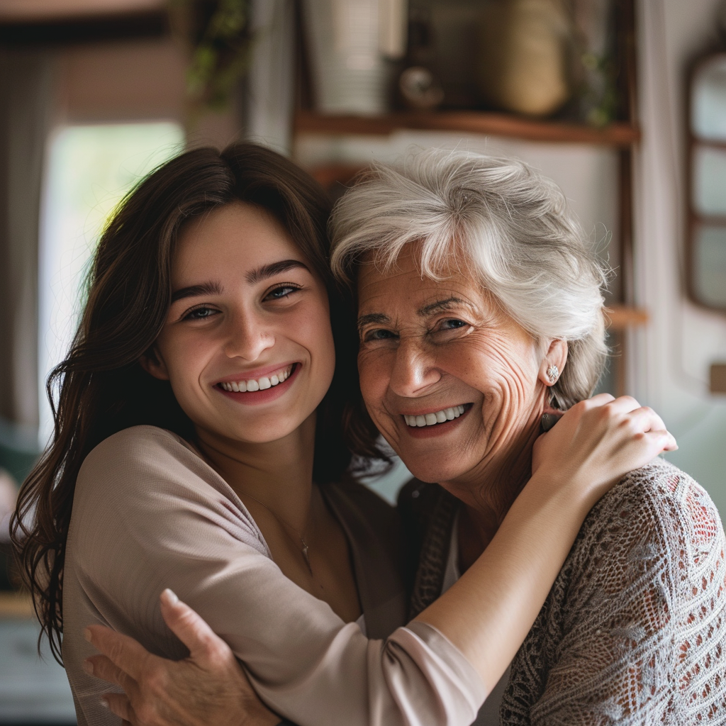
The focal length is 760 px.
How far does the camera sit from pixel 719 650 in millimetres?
1171

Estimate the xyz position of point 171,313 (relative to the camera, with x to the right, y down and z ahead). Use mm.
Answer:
(-346, -90, 1381)

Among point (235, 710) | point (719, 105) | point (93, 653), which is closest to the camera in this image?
point (235, 710)

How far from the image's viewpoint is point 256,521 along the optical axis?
1.48 metres

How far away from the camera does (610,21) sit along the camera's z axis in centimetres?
327

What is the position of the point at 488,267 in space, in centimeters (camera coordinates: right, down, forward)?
(22, -17, 133)

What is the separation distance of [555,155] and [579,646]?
257 cm

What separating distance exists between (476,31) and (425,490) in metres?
2.25

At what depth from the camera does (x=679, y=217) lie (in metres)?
3.26

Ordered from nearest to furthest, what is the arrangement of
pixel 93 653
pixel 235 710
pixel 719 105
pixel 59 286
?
pixel 235 710
pixel 93 653
pixel 719 105
pixel 59 286

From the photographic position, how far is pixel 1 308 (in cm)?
373

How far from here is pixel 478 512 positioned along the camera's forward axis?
1568 mm

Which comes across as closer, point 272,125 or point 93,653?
point 93,653

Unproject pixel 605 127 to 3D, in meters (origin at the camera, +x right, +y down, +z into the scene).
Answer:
(1.00, -0.97, 3.14)

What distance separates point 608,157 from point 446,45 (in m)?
0.85

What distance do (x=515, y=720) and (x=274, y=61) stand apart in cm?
290

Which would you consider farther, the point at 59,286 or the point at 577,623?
the point at 59,286

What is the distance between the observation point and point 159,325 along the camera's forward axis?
1360 mm

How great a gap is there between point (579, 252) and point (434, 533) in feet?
2.14

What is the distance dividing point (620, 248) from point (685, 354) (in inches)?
21.0

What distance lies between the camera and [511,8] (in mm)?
2957

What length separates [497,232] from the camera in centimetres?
137
